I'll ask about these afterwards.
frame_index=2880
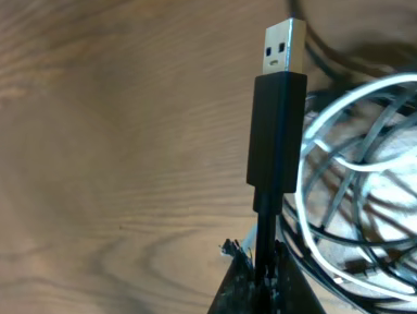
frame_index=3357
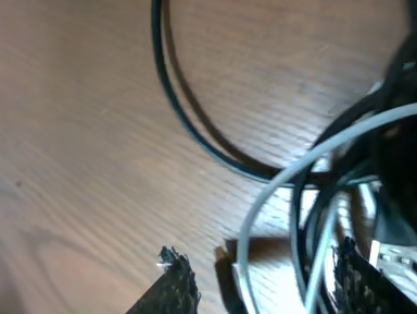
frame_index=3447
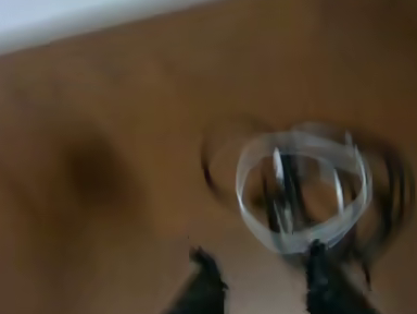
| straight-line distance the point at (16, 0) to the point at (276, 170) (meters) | 0.50 |
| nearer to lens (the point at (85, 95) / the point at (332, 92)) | point at (332, 92) |
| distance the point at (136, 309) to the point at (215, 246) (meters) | 0.14 |
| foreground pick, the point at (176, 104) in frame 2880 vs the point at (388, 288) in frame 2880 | point at (388, 288) in frame 2880 |
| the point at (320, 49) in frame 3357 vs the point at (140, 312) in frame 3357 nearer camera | point at (140, 312) in frame 3357 |
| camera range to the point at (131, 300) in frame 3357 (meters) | 0.23 |
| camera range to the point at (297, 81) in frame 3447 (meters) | 0.46 |
